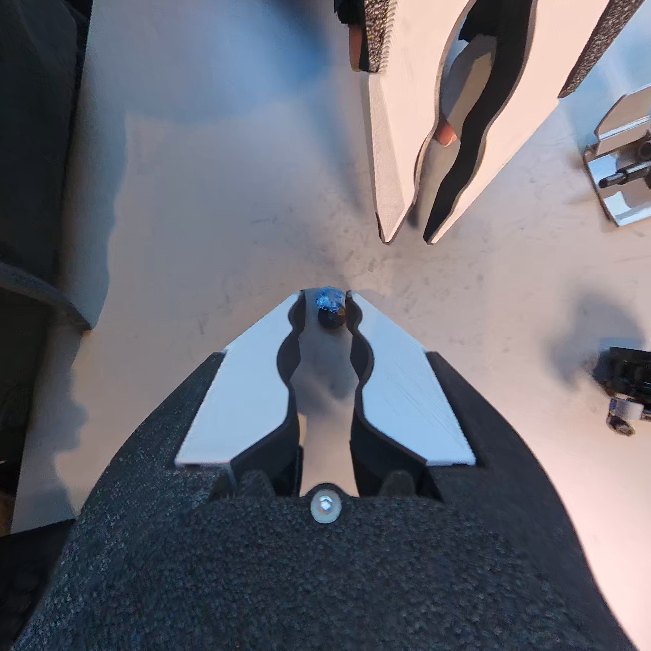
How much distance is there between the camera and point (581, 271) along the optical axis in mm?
141

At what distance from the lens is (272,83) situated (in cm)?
15.9

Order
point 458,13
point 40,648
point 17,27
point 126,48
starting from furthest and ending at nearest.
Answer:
point 126,48 > point 17,27 > point 458,13 > point 40,648

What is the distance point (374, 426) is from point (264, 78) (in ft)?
0.636

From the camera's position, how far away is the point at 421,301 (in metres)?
0.152

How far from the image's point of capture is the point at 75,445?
18.1cm

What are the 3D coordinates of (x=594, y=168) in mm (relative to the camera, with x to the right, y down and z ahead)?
(134, -78, 138)

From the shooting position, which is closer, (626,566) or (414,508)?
(414,508)

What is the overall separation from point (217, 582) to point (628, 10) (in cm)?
17.2

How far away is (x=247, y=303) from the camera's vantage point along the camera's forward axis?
0.540ft

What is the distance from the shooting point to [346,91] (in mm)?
154

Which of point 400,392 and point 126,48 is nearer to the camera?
point 400,392

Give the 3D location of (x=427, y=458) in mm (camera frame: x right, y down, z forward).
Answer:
(23, 30, 63)

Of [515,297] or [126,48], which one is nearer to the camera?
[515,297]

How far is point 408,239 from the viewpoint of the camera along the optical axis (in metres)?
0.152

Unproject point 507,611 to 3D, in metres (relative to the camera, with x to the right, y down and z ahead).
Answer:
(0.026, 0.040, 0.040)

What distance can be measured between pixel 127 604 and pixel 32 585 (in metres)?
0.209

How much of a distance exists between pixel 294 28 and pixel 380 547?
0.761 ft

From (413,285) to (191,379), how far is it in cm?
11.7

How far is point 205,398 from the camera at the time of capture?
0.256 ft

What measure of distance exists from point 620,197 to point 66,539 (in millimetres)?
350

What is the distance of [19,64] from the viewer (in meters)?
0.133

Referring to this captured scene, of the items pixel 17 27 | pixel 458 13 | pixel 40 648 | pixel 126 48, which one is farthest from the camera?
pixel 126 48
